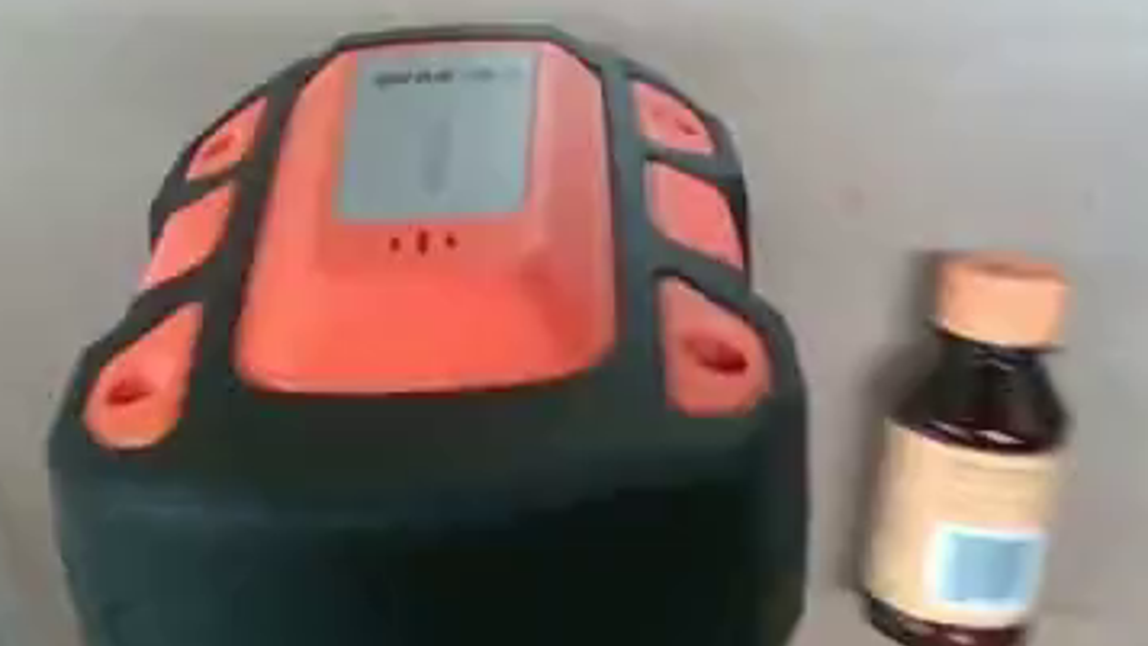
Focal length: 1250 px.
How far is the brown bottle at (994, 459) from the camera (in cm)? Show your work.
True span ≈ 4.4 cm
Edges: (882, 441), (1063, 471)
Apparent span = √((1063 − 882)² + (471 − 441)²) = 183 px
Distance from the camera = focal length × true span / apparent span = 1250 × 4.4 / 183 = 30.1 cm
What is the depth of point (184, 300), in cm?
9.4
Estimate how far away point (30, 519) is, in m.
0.399
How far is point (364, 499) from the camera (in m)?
0.074
